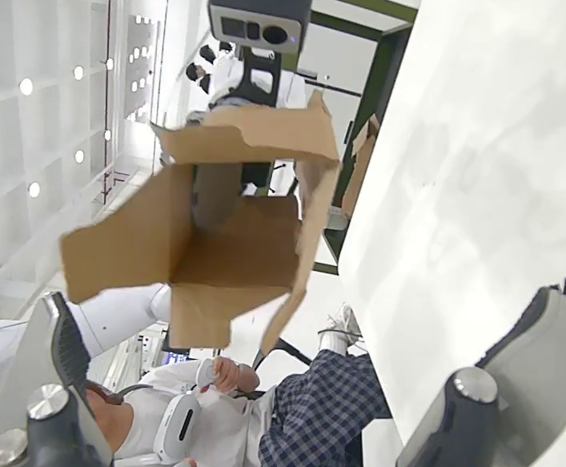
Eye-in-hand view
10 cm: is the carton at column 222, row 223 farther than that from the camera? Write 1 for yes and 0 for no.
1

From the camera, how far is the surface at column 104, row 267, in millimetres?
174 mm

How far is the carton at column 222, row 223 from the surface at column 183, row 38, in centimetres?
712.7 cm

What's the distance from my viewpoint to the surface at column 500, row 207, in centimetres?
33.8 cm

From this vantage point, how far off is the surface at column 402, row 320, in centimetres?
47.4 cm

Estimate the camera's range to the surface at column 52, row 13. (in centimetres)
509.7 cm

